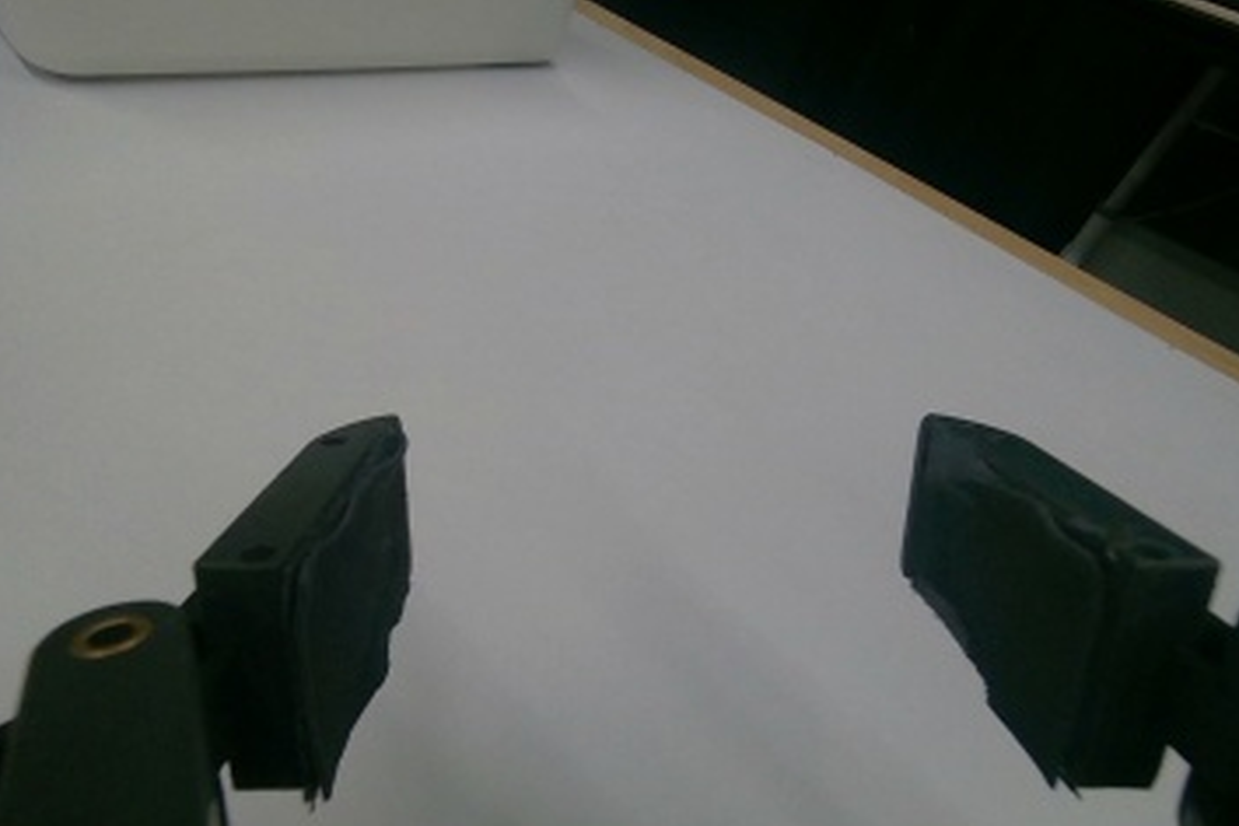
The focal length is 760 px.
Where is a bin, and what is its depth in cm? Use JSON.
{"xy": [288, 33], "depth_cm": 32.9}
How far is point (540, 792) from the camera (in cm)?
14.1
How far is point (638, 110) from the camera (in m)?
0.422
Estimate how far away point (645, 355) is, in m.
0.251
